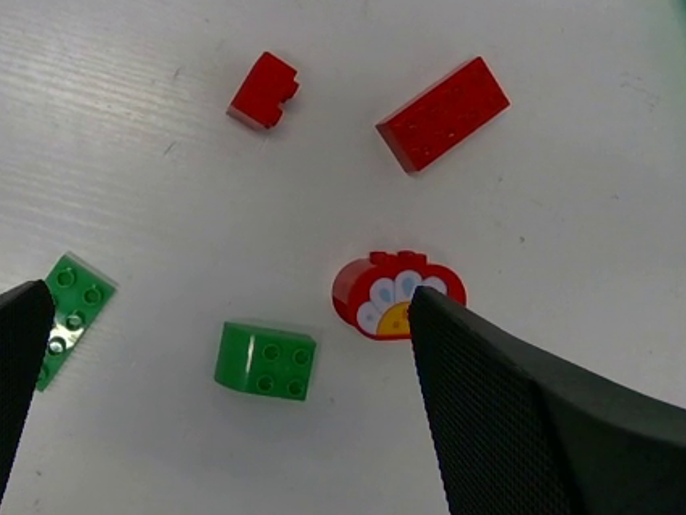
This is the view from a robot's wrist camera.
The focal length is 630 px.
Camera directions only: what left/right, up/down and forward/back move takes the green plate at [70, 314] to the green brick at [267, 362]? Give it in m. right: 0.100 metres, down: 0.025 metres and forward: 0.002 metres
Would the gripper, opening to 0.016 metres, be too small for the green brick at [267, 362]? yep
